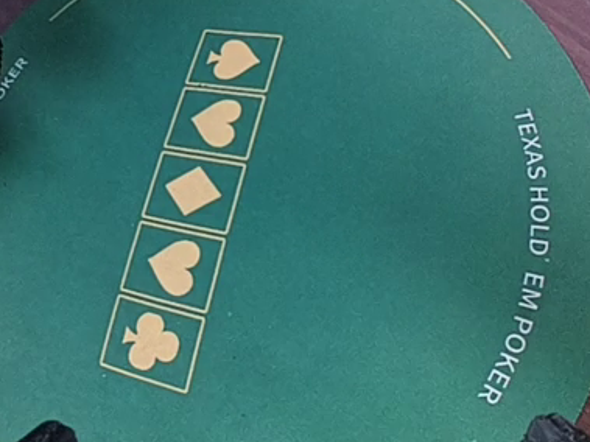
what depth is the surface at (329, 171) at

~29.2 cm

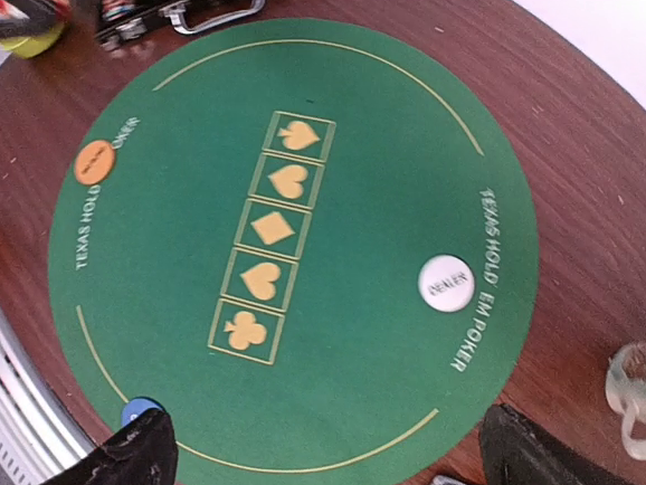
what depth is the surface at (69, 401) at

~29.4 cm

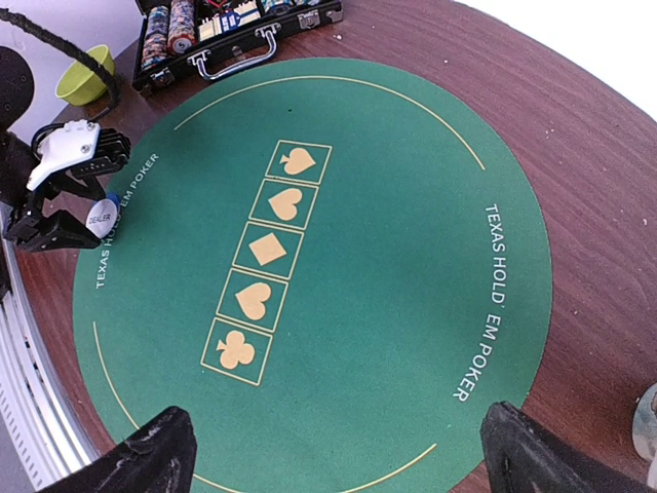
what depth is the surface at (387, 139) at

~31.7 cm

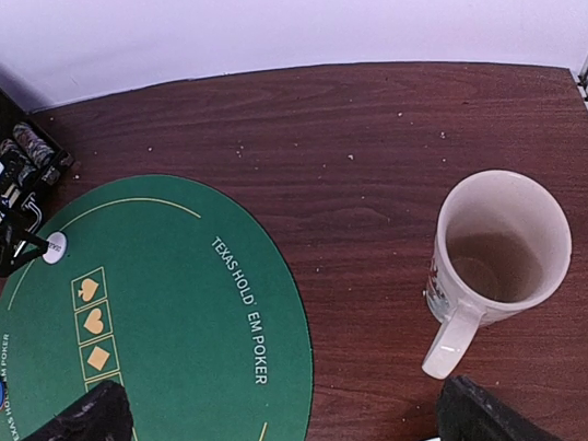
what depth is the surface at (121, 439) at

~8.5 cm

